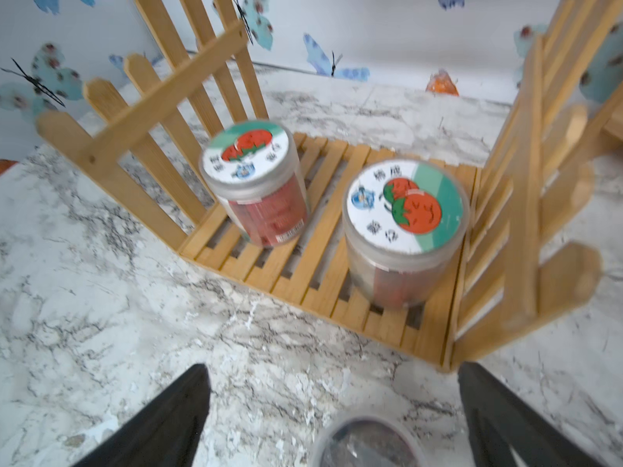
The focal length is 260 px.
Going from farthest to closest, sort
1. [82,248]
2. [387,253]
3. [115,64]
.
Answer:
1. [115,64]
2. [82,248]
3. [387,253]

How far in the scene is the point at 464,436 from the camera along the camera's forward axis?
0.614 ft

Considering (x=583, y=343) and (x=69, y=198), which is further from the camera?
(x=69, y=198)

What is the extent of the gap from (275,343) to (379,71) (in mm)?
435

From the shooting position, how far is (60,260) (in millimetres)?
345

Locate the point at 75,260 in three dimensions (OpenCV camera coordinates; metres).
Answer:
(-0.289, 0.030, 0.341)

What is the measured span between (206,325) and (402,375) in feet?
0.62

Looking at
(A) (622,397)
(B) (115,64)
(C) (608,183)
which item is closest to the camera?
(A) (622,397)

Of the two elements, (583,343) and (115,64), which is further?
(115,64)

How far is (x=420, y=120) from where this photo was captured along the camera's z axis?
0.38 meters

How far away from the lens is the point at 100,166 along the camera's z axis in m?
0.21

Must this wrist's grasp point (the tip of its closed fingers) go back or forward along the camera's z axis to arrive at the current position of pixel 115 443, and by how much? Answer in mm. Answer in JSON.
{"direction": "back", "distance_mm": 29}

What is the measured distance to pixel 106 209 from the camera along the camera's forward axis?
0.38 metres

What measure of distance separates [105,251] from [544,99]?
0.45m

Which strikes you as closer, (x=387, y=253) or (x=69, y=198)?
(x=387, y=253)

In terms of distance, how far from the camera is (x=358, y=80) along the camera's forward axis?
0.48 meters

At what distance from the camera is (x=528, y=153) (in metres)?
0.13

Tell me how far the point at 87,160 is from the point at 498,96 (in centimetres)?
49.5

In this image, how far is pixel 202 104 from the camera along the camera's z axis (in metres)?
0.27

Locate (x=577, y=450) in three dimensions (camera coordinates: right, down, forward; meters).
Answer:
(0.062, 0.047, 0.057)

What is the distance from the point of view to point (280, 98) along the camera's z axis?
461 mm

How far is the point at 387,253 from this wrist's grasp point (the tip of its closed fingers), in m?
0.08

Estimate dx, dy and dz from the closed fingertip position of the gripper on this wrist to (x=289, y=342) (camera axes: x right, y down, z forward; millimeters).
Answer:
(-26, 44, 149)

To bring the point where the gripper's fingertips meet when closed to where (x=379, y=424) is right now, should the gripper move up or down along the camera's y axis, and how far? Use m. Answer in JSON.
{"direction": "down", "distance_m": 0.057}

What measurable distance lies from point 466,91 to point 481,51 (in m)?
0.05

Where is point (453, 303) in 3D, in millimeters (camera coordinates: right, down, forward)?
(123, 56, 216)

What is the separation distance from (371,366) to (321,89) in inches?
16.45
